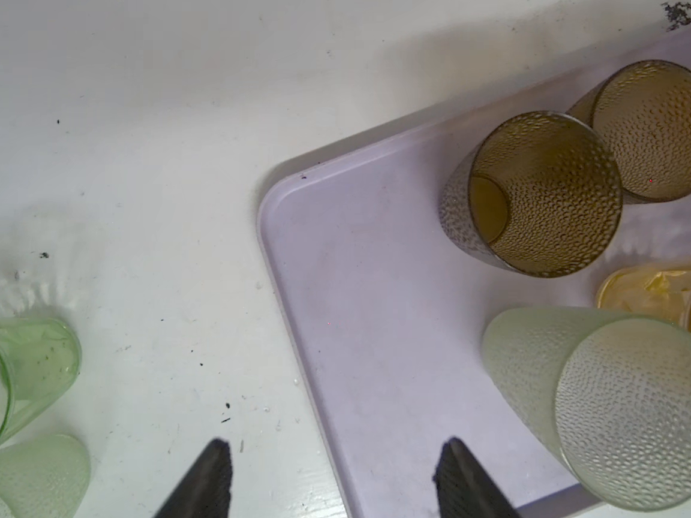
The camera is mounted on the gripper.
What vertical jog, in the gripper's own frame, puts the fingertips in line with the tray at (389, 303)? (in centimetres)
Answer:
The TCP, moving up or down in the end effector's frame to center on the tray at (389, 303), needs to go 8.8 centimetres down.
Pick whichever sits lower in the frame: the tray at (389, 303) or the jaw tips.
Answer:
The jaw tips are lower in the frame.
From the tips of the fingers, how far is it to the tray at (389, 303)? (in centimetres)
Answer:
The distance from the fingertips to the tray is 20.1 centimetres.
